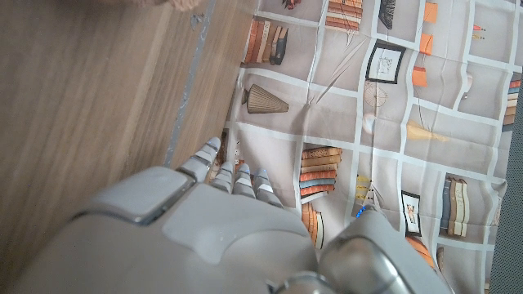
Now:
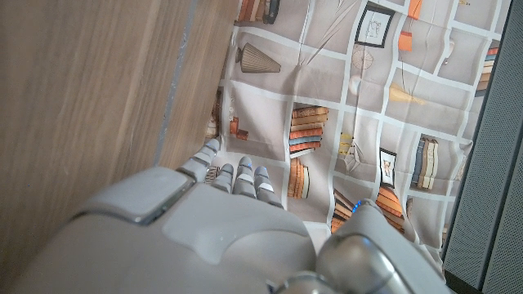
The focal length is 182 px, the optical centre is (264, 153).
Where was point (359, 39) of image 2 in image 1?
[370, 76]
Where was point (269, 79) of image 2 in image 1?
[277, 119]
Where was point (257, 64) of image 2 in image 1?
[264, 104]
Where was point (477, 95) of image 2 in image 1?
[505, 129]
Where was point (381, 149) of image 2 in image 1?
[402, 192]
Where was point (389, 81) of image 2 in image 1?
[406, 118]
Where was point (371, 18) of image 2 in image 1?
[381, 55]
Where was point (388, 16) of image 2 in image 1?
[399, 53]
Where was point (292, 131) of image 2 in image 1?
[302, 172]
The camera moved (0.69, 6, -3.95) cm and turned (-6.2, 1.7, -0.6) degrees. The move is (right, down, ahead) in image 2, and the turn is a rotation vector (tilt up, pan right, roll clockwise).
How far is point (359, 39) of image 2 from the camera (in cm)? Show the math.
In image 1: (370, 76)
Lens distortion: small, but non-square pixels can throw off triangulation
Depth: about 56.4 cm
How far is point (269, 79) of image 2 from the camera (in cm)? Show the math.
In image 1: (277, 119)
Lens distortion: small, but non-square pixels can throw off triangulation
Depth: about 54.5 cm
